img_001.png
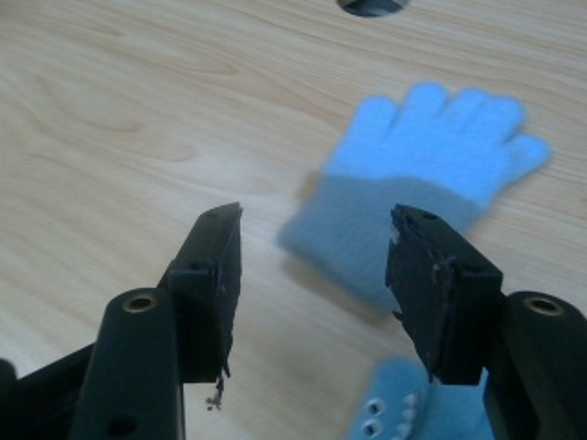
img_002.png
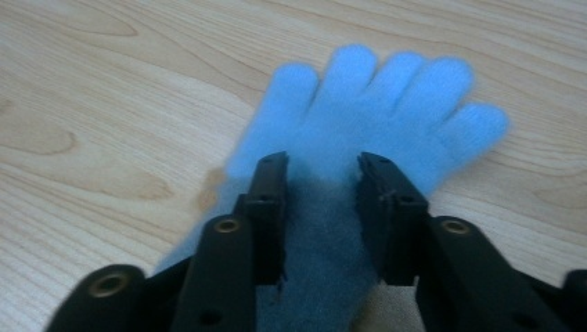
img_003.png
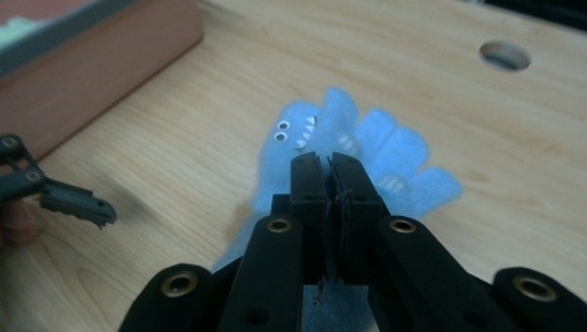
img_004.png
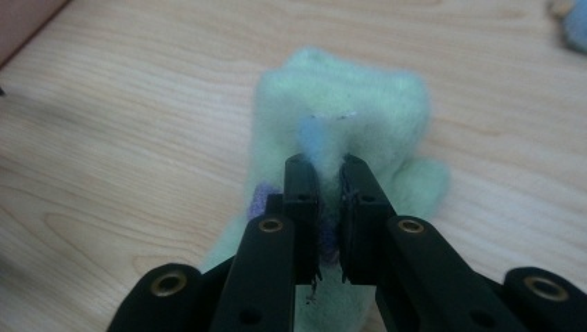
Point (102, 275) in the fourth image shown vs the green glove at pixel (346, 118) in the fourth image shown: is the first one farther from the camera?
yes
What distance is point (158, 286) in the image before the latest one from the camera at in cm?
5.6 cm
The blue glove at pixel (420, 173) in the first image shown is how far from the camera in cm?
18.0 cm
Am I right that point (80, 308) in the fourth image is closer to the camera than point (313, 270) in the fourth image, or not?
no
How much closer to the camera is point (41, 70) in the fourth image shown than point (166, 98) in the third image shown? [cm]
8.3 cm
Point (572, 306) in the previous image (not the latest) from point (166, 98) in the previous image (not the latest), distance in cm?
30.2 cm
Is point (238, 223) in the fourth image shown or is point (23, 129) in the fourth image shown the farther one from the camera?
point (23, 129) in the fourth image shown
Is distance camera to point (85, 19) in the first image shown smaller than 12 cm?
no
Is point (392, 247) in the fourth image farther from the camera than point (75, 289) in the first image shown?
no
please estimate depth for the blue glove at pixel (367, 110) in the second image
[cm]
10.4 cm
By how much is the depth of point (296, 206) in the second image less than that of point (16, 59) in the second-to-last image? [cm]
10.3 cm
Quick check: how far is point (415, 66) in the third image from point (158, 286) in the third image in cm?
32.2 cm
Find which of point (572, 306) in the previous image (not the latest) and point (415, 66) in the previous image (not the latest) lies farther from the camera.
point (415, 66) in the previous image (not the latest)
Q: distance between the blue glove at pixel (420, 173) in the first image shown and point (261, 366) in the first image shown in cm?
10.7 cm
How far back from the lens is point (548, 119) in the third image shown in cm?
26.9 cm
